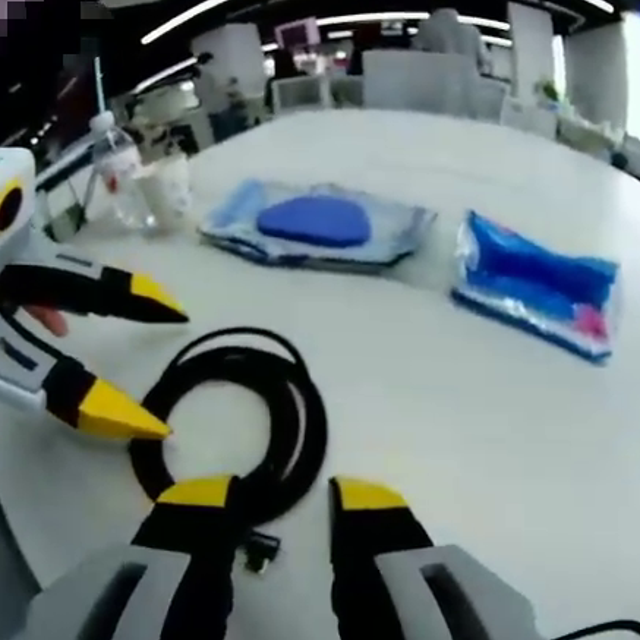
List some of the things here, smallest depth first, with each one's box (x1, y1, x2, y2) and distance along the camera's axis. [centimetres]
- coiled black cable: [129, 328, 328, 529], 13.7 cm
- blue wet wipes pack: [201, 180, 436, 272], 24.9 cm
- white paper cup: [135, 155, 192, 230], 28.9 cm
- clear plastic bottle: [91, 111, 154, 230], 30.8 cm

